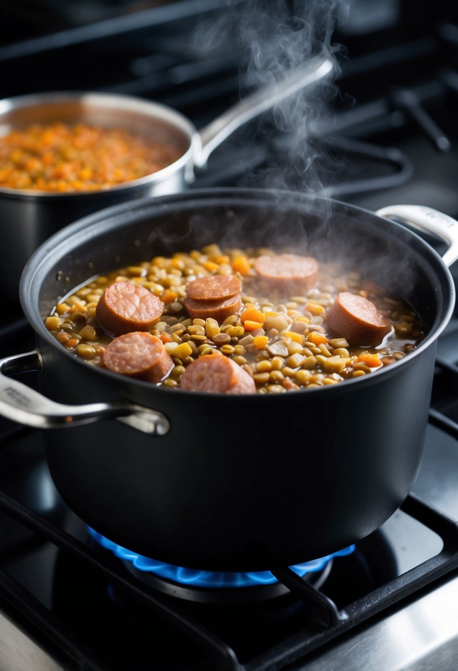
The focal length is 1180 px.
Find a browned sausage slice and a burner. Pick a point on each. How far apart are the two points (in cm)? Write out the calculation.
Browned sausage slice: at (217, 376), depth ≈ 63.6 cm
Burner: at (215, 579), depth ≈ 67.0 cm
Offset in the image plane ≈ 11.6 cm
Depth offset = 67.0 − 63.6 = 3.4 cm
Distance = √(offset in the image plane² + depth offset²) = √(11.6² + 3.4²) = 12.1 cm
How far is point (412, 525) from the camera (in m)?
0.711
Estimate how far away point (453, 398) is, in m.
0.806
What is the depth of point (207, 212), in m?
0.797
